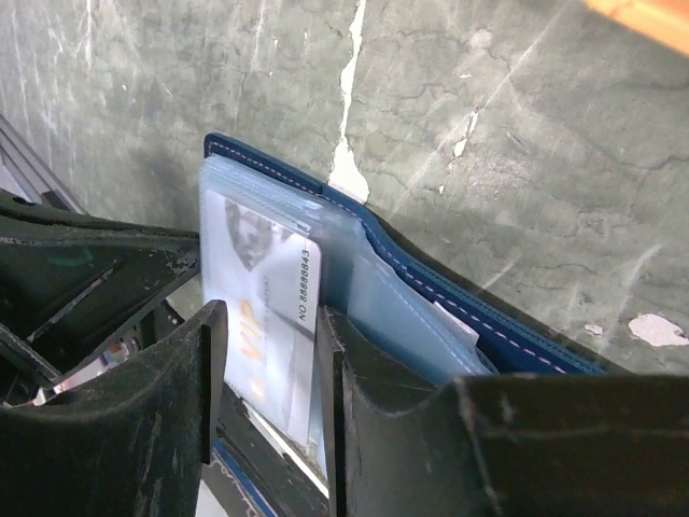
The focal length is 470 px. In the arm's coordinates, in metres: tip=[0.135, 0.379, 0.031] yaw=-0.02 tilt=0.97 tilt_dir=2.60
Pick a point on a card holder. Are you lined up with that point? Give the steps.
Card holder: at (517, 349)
Where the gripper would land if lowered vertically: (283, 309)
Gap right in the image: about 0.068 m
Gap up in the image: about 0.017 m (measured in the arm's xy plane; from this camera angle, the point appears below the landing spot)
Image right, in the arm's axes = (cos(yaw), sin(yaw)) = (cos(-0.02), sin(-0.02)) = (1.000, -0.020)
Image up, in the arm's axes = (-sin(yaw), cos(yaw)) = (0.020, 1.000)
Move = gap right * image right + gap up * image up = 0.068 * (1.000, -0.020) + 0.017 * (0.020, 1.000) = (0.068, 0.016) m
Goal = tip + move = (0.135, 0.379) + (0.068, 0.016) = (0.203, 0.395) m
Length of the move = sqrt(0.068^2 + 0.016^2) = 0.070 m
Lined up (within 0.02 m)? 0.070 >= 0.02, so no
